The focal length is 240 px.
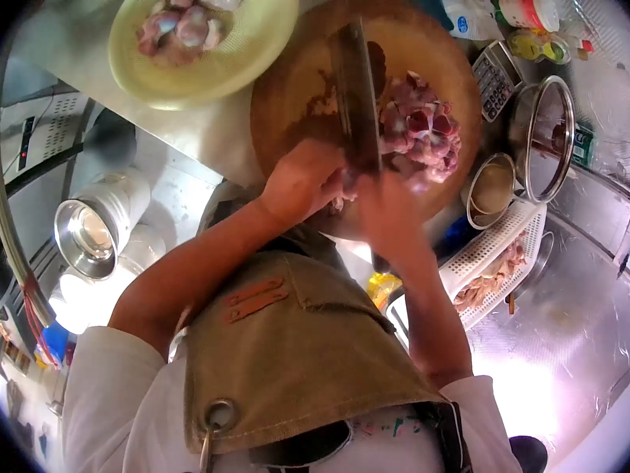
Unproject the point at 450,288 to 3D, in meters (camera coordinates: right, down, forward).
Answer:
(0.318, 0.125, 0.499)

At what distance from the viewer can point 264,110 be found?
11.34 inches

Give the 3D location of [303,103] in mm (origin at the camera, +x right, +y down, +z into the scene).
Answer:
(-17, -177, 289)

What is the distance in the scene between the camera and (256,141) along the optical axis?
1.011 feet

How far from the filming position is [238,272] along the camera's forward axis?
0.289 meters

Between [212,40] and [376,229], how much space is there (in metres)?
0.339

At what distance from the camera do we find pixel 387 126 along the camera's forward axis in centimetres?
32.4

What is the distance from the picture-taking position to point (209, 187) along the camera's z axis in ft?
3.837

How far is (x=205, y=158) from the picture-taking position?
0.336m

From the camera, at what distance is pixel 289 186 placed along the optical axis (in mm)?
284

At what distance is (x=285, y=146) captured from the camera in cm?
31.9

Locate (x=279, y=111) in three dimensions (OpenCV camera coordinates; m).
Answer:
(-0.048, -0.166, 0.291)

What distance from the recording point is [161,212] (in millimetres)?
1058
